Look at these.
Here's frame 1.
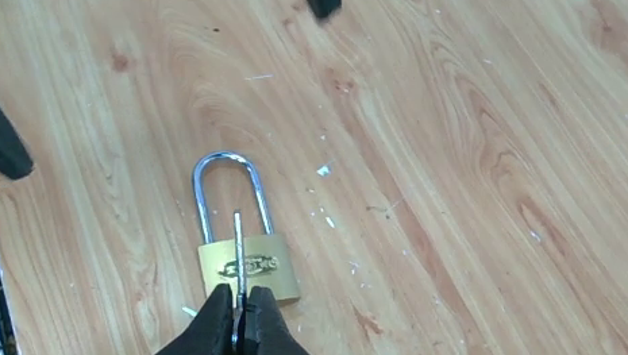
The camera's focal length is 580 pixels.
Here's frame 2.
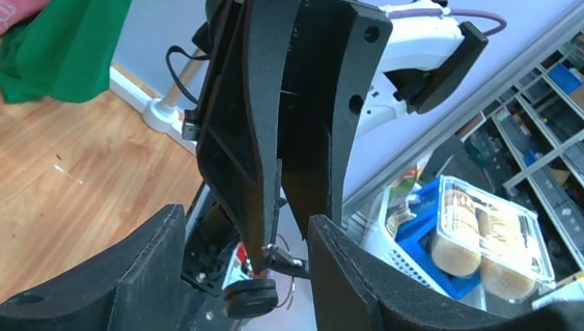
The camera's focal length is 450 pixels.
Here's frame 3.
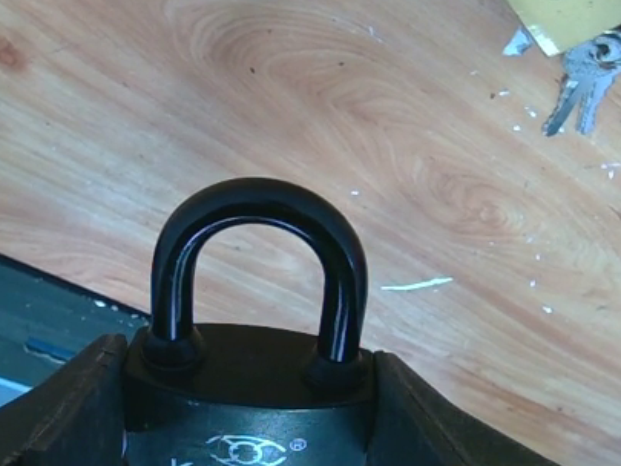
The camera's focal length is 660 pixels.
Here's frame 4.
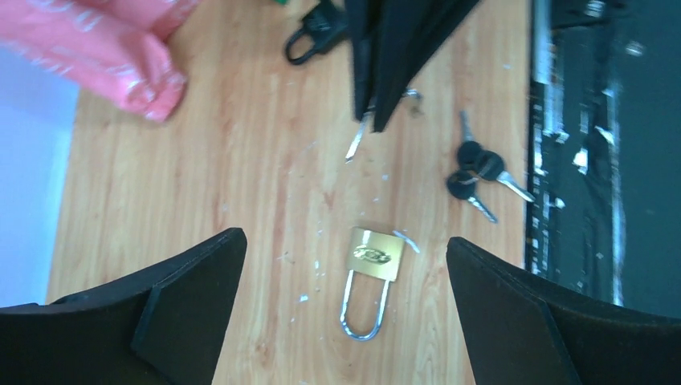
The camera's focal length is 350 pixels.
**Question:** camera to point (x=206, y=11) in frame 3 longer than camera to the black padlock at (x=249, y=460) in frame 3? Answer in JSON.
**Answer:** {"value": true}

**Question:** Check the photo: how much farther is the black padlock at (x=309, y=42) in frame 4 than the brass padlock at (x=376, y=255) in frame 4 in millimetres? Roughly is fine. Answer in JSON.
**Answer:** {"value_mm": 79}

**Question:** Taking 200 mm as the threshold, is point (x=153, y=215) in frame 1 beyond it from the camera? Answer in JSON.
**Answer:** {"value": true}

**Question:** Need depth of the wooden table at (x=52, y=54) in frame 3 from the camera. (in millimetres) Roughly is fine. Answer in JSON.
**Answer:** {"value_mm": 226}

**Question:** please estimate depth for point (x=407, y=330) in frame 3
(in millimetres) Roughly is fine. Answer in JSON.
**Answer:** {"value_mm": 364}

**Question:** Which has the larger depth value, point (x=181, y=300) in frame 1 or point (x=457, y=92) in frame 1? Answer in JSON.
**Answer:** {"value": "point (x=457, y=92) in frame 1"}

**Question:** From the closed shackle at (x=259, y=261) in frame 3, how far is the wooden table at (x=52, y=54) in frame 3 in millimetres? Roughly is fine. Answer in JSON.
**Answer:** {"value_mm": 134}

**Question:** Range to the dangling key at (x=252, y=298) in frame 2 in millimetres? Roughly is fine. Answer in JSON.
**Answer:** {"value_mm": 194}

